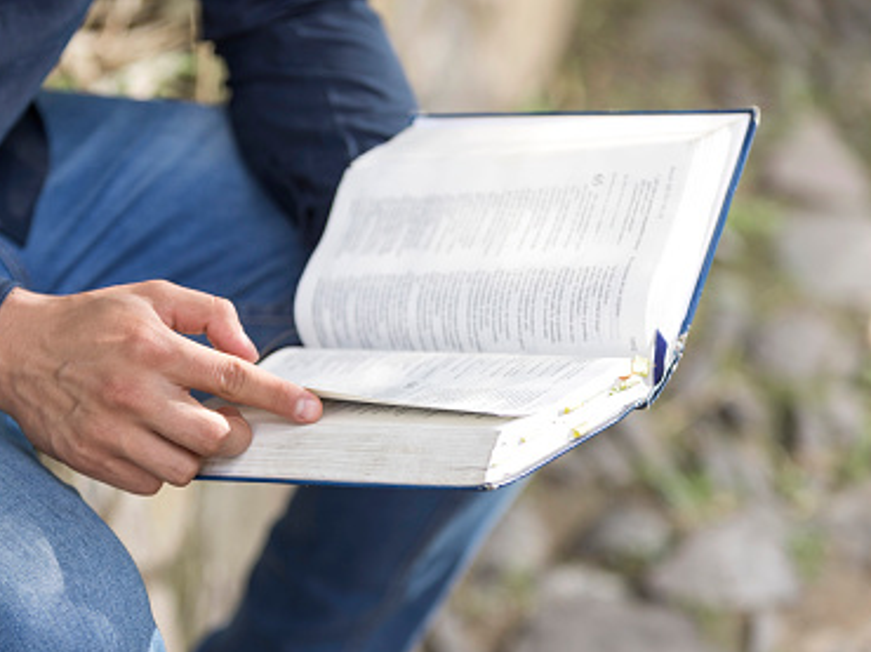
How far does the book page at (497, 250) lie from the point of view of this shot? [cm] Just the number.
115.5
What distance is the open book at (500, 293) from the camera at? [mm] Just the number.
1130
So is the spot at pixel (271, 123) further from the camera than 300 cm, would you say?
No
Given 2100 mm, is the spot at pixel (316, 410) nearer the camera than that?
Yes
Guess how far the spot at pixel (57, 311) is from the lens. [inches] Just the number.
42.4
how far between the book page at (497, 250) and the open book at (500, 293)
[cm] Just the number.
3.4
